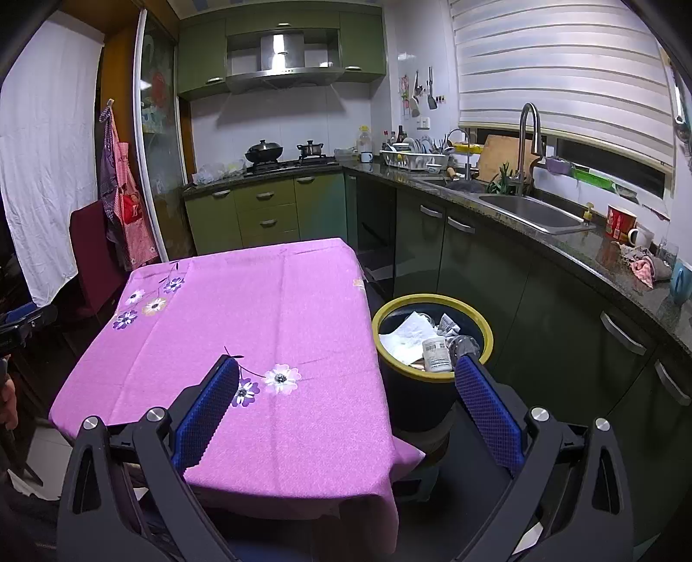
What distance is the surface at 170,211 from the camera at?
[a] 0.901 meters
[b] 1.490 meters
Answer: b
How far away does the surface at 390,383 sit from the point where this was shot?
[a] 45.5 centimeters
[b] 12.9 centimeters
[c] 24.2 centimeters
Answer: a
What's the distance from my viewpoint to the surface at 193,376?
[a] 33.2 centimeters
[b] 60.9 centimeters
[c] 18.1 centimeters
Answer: a
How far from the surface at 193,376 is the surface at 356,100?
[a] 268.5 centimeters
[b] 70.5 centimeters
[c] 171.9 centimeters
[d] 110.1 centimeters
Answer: a
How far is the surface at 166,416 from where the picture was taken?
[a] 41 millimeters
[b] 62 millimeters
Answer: b
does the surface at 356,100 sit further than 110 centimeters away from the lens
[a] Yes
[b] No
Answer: a
